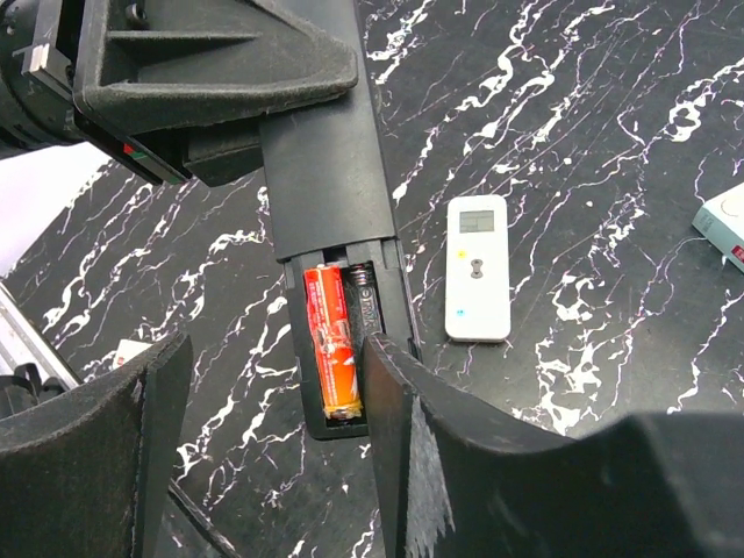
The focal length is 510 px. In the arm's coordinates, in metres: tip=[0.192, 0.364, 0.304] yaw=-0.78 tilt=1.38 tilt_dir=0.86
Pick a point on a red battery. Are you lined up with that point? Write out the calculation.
Red battery: pixel (322, 278)
Where the gripper would land if lowered vertically: (420, 470)
Gap right in the image ≈ 0.019 m (as if seen from straight overhead; perspective puts the point's pixel left of the landing spot)
Gap up in the image ≈ 0.012 m
Image right, in the arm's axes = (cos(yaw), sin(yaw)) = (cos(-0.78), sin(-0.78)) = (0.711, -0.703)
Image up, in the arm's axes = (-sin(yaw), cos(yaw)) = (0.703, 0.711)
Move = gap right × image right + gap up × image up = 0.019 × (0.711, -0.703) + 0.012 × (0.703, 0.711) = (0.022, -0.005) m
Goal = tip + move = (0.192, 0.364) + (0.022, -0.005) = (0.214, 0.359) m
Length of the move = √(0.022² + (-0.005)²) = 0.023 m
Lined up (within 0.02 m)? 0.023 ≥ 0.02, so no
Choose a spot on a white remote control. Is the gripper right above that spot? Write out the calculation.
White remote control: pixel (479, 305)
Where the gripper would land if lowered vertically: (420, 470)
Gap right in the image ≈ 0.065 m
Gap up in the image ≈ 0.118 m
Image right, in the arm's axes = (cos(yaw), sin(yaw)) = (cos(-0.78), sin(-0.78)) = (0.711, -0.703)
Image up, in the arm's axes = (-sin(yaw), cos(yaw)) = (0.703, 0.711)
Move = gap right × image right + gap up × image up = 0.065 × (0.711, -0.703) + 0.118 × (0.703, 0.711) = (0.129, 0.038) m
Goal = tip + move = (0.192, 0.364) + (0.129, 0.038) = (0.321, 0.402) m
Length of the move = √(0.129² + 0.038²) = 0.134 m
Lined up (within 0.02 m)? 0.134 ≥ 0.02, so no
